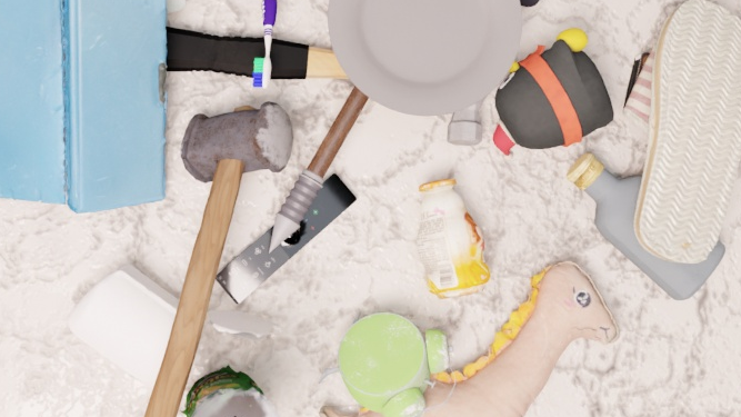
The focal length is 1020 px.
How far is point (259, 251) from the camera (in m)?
0.956
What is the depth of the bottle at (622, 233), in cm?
99.0
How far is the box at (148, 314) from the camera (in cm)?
90.0
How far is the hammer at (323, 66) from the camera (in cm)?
98.5
